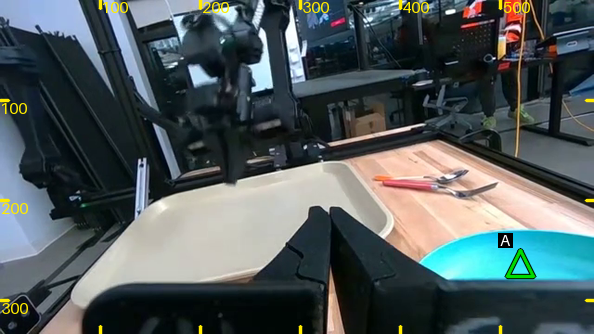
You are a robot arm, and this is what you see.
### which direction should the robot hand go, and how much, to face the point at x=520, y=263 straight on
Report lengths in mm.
right: 223 mm and down: 151 mm

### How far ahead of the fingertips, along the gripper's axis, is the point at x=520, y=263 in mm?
168 mm

